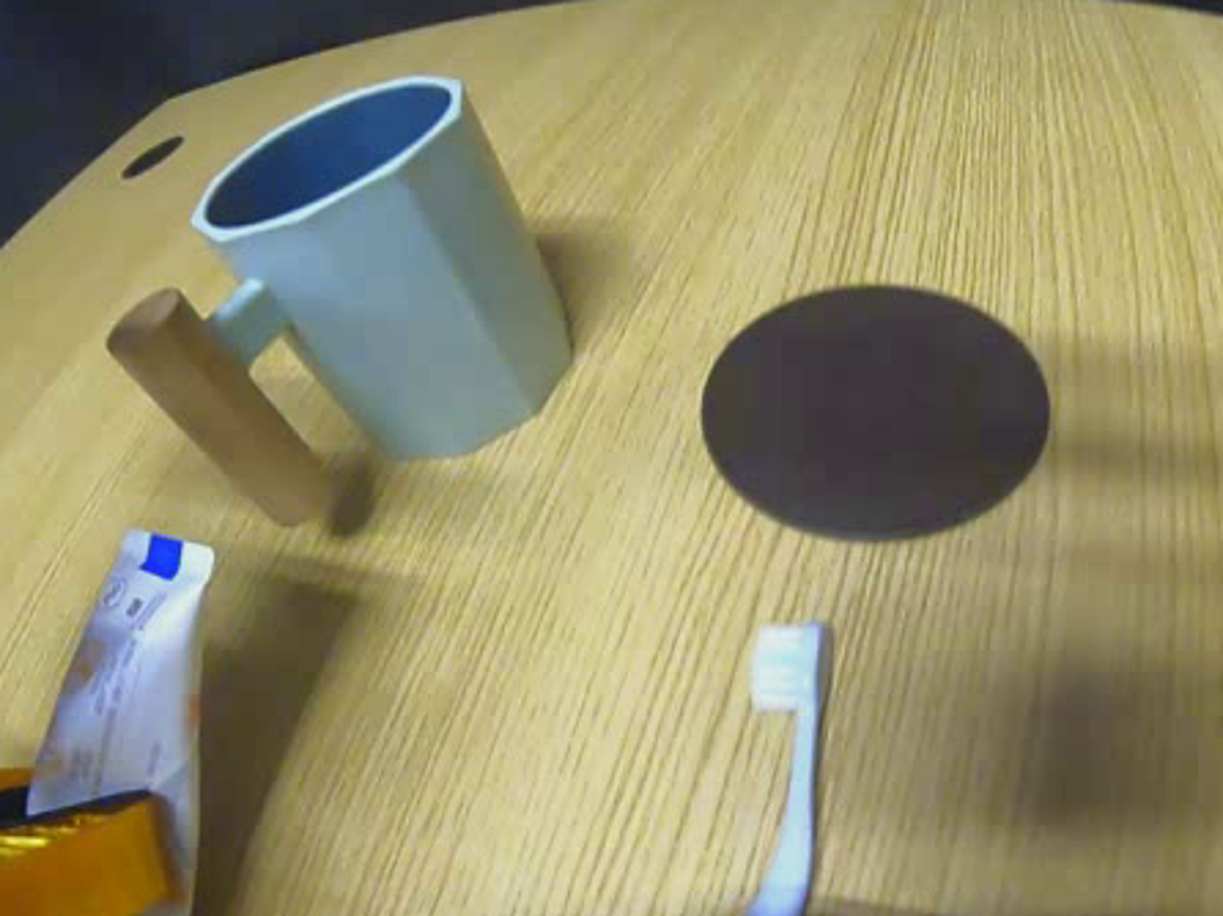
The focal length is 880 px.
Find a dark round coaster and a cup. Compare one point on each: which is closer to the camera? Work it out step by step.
Dark round coaster: pixel (881, 388), depth ≈ 21.2 cm
Cup: pixel (355, 215), depth ≈ 16.0 cm
Comparison: 16.0 < 21.2
Answer: cup
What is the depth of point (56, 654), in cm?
22.0
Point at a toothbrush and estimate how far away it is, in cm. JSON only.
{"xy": [793, 640], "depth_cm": 18.3}
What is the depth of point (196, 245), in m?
0.33
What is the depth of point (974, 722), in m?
0.17
